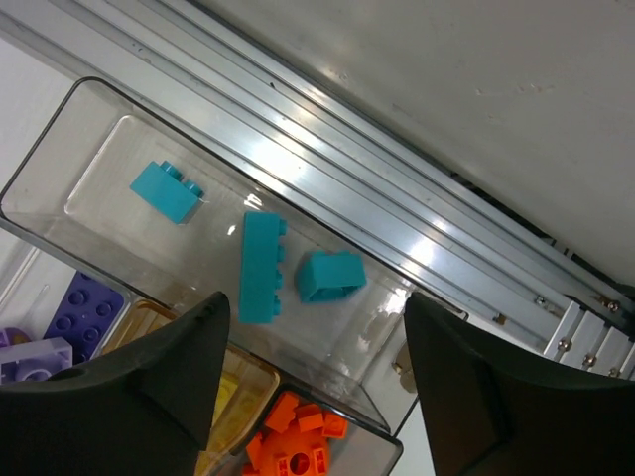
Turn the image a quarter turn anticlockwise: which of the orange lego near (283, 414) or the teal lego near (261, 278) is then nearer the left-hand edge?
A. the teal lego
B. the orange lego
A

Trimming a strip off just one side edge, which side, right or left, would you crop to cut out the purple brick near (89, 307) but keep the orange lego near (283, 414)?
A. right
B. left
B

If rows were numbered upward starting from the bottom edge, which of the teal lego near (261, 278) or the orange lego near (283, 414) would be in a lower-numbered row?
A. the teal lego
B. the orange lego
B

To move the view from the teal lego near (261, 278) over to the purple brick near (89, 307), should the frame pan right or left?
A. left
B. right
A

